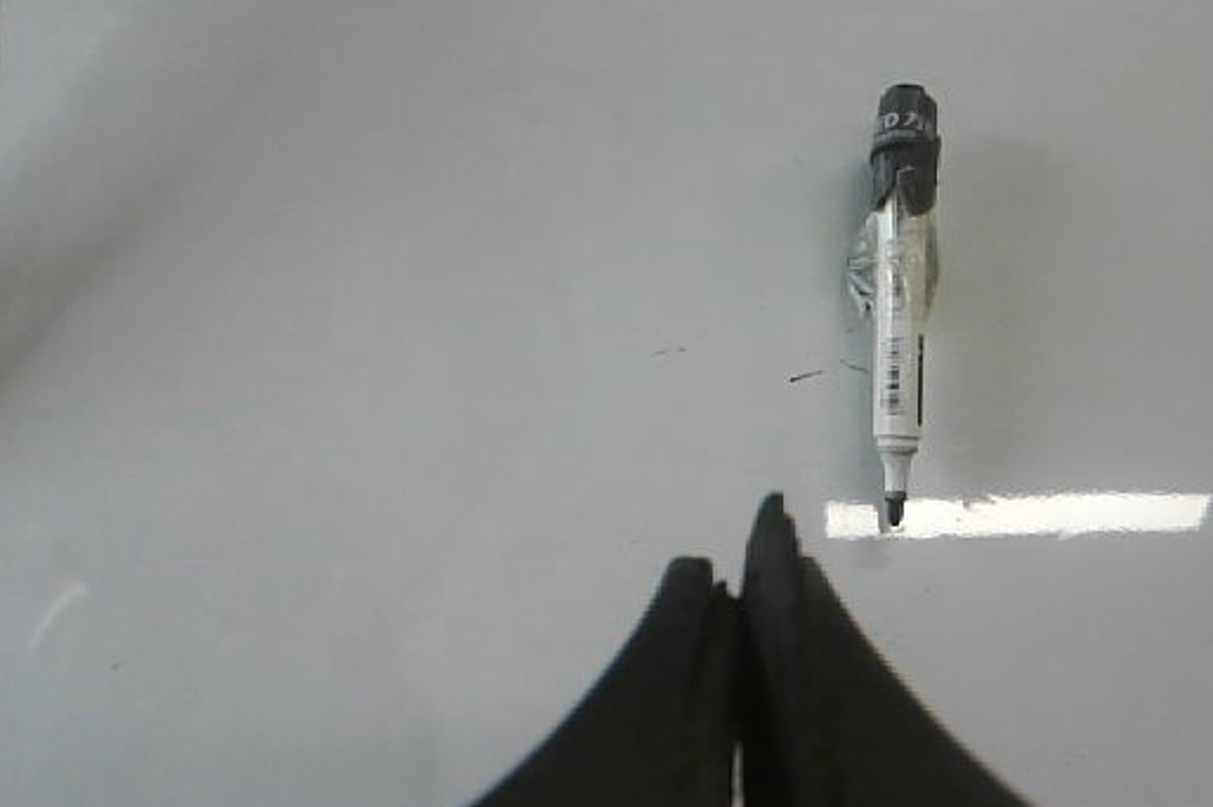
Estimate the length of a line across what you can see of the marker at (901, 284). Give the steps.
Real span ≈ 13.7 cm
Opposite edges: (896, 525), (906, 86)
Apparent span = √((906 − 896)² + (525 − 86)²) = 439 px
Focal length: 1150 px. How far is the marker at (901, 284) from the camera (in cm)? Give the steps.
Distance from the camera = focal length × real span / apparent span = 1150 × 13.7 / 439 = 35.9 cm
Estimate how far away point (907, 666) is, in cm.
35.9
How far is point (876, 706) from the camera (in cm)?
9.1
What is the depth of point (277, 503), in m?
0.37
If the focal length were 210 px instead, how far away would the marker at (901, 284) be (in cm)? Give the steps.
Distance from the camera = focal length × real span / apparent span = 210 × 13.7 / 439 = 6.6 cm
